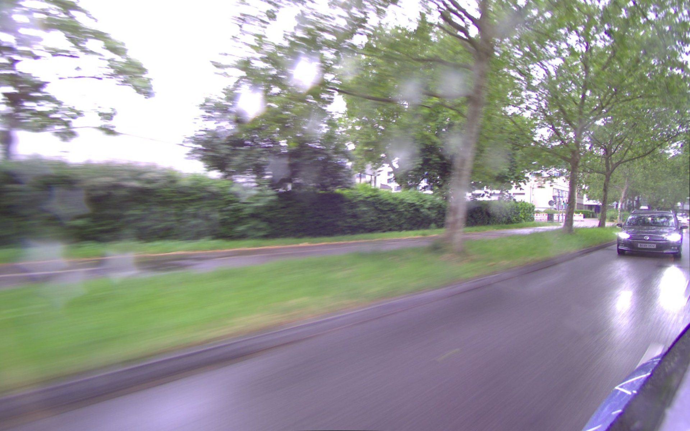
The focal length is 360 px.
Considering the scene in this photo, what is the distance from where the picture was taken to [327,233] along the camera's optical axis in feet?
63.5

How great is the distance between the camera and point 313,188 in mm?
21081

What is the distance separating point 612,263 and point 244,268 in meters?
10.4

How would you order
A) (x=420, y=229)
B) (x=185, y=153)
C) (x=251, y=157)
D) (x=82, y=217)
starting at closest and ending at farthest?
(x=82, y=217) → (x=251, y=157) → (x=185, y=153) → (x=420, y=229)

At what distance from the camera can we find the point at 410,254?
10.7m

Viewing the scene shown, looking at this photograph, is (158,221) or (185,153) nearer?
(158,221)

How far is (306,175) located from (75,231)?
11.2 m

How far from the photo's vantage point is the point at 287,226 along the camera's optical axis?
17.3 meters

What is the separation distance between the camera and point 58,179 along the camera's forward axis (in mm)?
11113

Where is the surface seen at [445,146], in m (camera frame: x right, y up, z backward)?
(7.83, 4.69, -26.51)

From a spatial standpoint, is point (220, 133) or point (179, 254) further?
point (220, 133)

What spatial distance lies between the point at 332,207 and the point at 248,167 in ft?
16.4

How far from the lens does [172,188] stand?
1346cm

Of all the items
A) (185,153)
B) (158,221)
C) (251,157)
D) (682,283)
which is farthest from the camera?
(185,153)

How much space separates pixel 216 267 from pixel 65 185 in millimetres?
7325

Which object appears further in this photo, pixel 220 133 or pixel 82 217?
pixel 220 133

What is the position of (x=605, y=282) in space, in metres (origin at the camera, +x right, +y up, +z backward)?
(5.74, -1.48, -7.72)

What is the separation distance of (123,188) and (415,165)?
66.1ft

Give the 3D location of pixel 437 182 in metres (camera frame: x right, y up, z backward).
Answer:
(8.16, 2.31, -30.06)

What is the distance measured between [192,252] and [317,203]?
27.8 feet

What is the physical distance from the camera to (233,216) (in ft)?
50.4

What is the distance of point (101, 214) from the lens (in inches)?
466

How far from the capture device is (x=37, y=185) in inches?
416
